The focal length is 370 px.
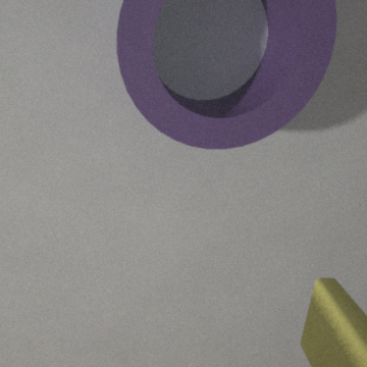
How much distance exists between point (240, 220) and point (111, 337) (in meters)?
0.156

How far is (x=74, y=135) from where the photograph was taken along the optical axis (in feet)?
0.818

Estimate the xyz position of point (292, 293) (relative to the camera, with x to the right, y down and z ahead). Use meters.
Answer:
(0.093, 0.096, 0.334)

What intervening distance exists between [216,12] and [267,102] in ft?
0.226

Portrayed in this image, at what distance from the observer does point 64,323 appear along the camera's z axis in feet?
1.033

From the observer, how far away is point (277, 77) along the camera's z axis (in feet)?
0.712

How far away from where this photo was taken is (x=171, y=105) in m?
0.203

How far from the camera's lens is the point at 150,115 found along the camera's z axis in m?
0.203

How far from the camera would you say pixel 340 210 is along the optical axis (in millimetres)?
305

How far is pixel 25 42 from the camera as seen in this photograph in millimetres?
221

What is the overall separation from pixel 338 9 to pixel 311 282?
0.212m

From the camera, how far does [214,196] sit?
28.4 cm

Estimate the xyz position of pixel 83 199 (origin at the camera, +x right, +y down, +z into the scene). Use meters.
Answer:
(-0.074, 0.012, 0.270)

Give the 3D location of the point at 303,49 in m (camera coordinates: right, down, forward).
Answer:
(0.061, -0.069, 0.201)

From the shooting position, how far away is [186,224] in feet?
0.953
